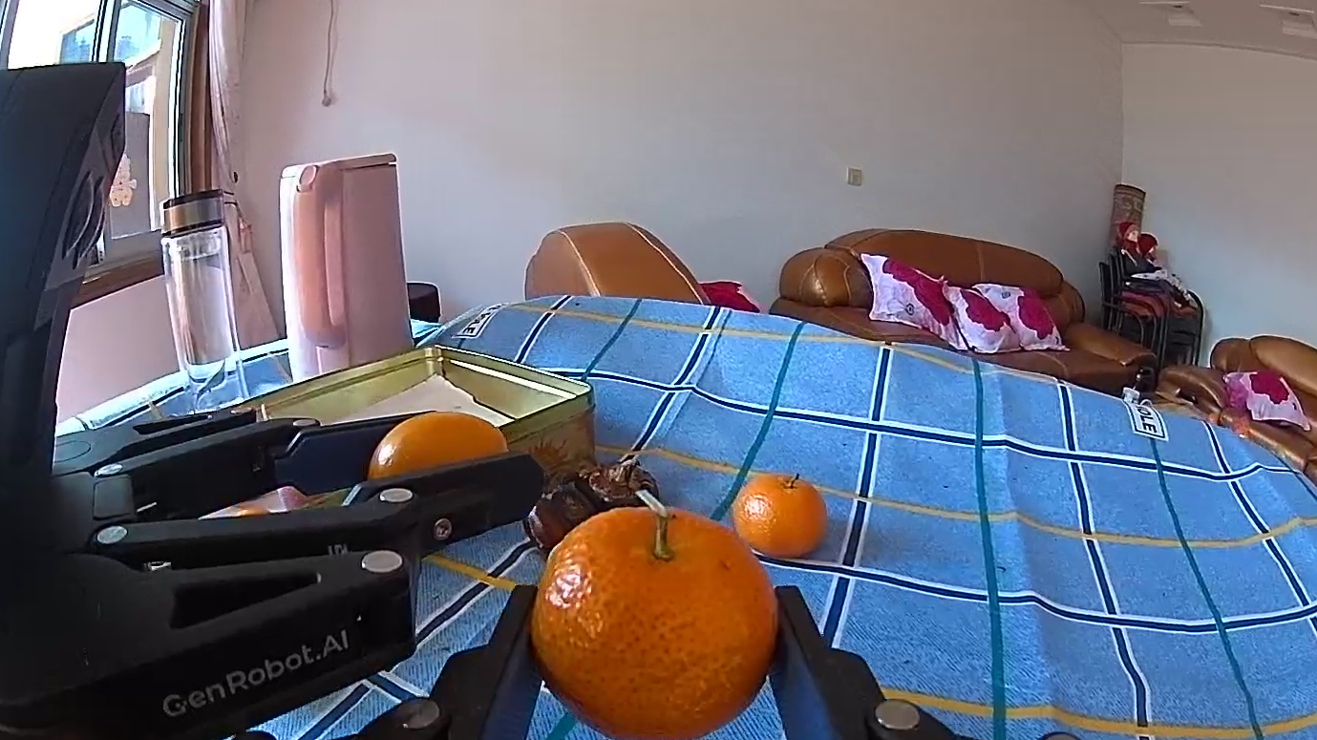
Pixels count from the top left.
> depth from camera for the stemmed mandarin
Use cm.
9.0 centimeters
> Can you tell how far the pink kettle is from the camera in cm?
46.4 centimeters
> Check whether the width of the stemmed mandarin is under 6 centimeters.
yes
